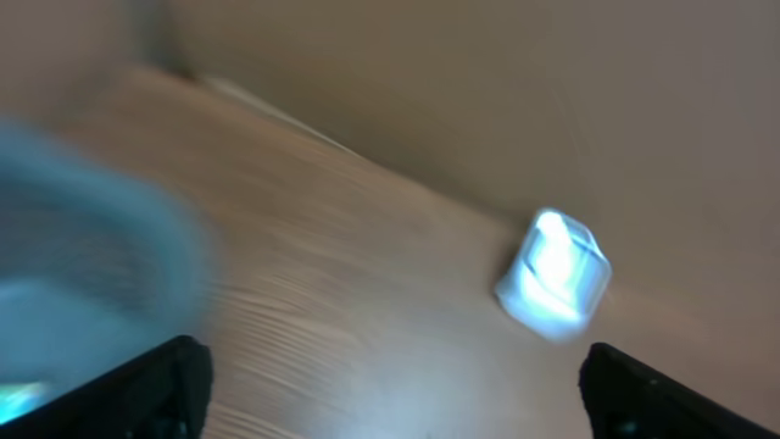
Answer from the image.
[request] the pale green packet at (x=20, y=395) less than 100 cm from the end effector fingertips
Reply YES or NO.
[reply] YES
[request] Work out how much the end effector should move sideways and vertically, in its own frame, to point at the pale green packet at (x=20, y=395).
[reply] left: 33.9 cm, then down: 22.9 cm
